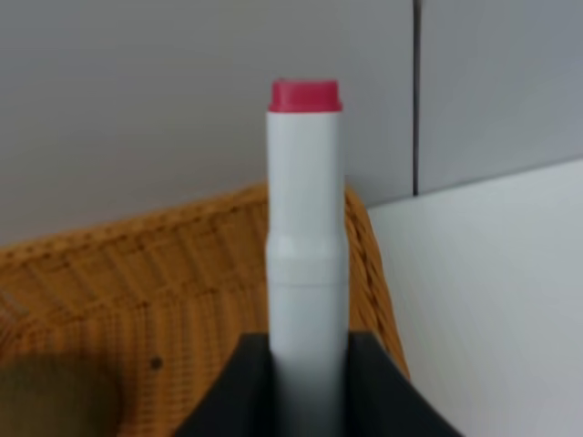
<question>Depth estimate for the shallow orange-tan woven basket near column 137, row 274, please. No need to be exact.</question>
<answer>15 inches</answer>
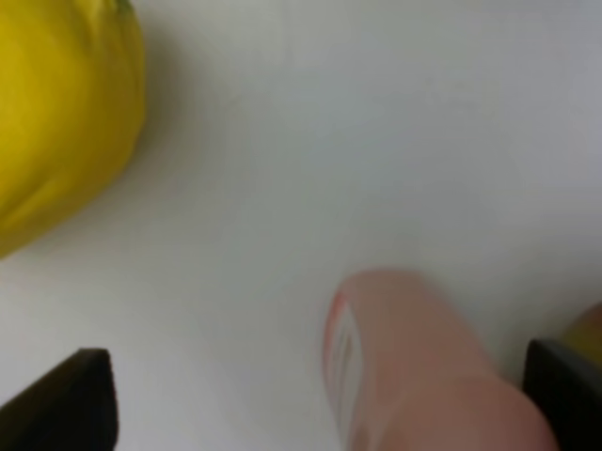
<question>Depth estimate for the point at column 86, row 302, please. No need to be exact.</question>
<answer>7 inches</answer>
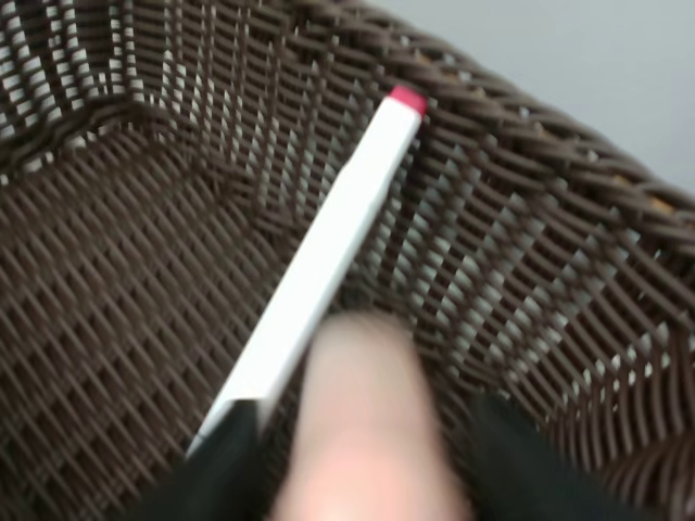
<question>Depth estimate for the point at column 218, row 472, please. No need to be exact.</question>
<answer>4 inches</answer>
